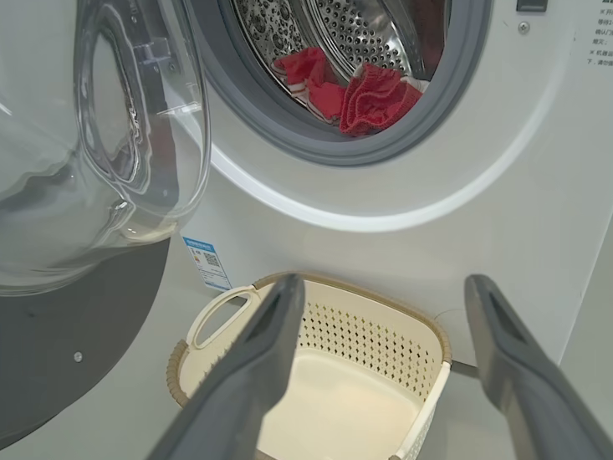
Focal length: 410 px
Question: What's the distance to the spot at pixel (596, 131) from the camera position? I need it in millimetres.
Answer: 313mm

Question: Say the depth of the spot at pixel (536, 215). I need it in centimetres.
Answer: 37.4cm

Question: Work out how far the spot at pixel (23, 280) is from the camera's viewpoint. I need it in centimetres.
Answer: 27.0cm

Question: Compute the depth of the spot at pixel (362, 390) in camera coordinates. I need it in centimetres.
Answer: 56.5cm

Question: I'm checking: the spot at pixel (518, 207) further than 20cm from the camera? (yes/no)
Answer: yes

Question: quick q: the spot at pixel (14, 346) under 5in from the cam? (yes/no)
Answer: no

